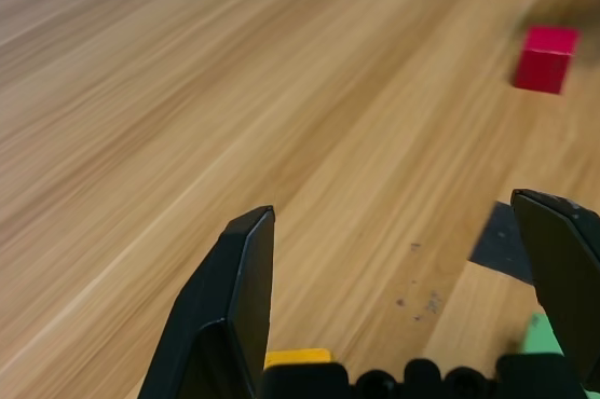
Were the photo printed and hung upside down on a wall, which of the green block seen at (x=540, y=341) or the red block seen at (x=549, y=46) would be seen nearer the floor? Return JSON. Answer: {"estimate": "the red block"}
Flicking between left and right images of a stereo camera here, which would appear to jump more: the green block seen at (x=540, y=341) or the red block seen at (x=549, y=46)? Return JSON. Answer: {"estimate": "the green block"}
Which of the green block seen at (x=540, y=341) or the red block seen at (x=549, y=46) has the larger y coordinate if y increases upward in the image? Return JSON. Answer: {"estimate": "the red block"}
If the green block seen at (x=540, y=341) gets picked up only if it is not farther from the camera than the red block seen at (x=549, y=46), does the green block seen at (x=540, y=341) get picked up? Return JSON. Answer: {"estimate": "yes"}
